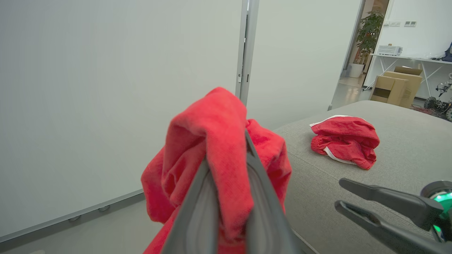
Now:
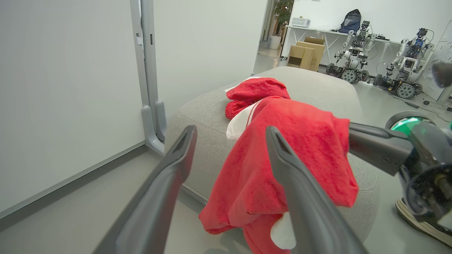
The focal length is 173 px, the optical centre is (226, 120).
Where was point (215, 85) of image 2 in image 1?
[291, 115]
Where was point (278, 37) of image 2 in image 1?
[360, 65]
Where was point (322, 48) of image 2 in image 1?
[419, 79]
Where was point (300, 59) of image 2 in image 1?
[388, 91]
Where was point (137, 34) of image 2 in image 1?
[239, 75]
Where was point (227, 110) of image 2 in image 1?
[313, 143]
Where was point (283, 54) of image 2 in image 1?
[366, 84]
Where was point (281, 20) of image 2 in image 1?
[365, 48]
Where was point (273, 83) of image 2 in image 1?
[362, 124]
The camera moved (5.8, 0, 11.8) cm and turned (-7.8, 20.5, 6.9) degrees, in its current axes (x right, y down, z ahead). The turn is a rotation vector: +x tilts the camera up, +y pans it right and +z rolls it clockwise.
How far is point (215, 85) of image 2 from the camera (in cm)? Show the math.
Match in image 1: (291, 115)
Lens distortion: small
Corrected for the turn = (291, 115) rotated by (7.8, -20.5, -6.9) degrees = (224, 88)
Disparity in x = 224 - 215 = 9 px, too small to triangulate
Estimated depth ≈ 105.3 cm
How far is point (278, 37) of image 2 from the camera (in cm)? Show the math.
Match in image 1: (360, 65)
Lens distortion: small
Corrected for the turn = (360, 65) rotated by (7.8, -20.5, -6.9) degrees = (277, 39)
Disparity in y = 39 - 37 = 2 px, too small to triangulate
Estimated depth ≈ 421.8 cm
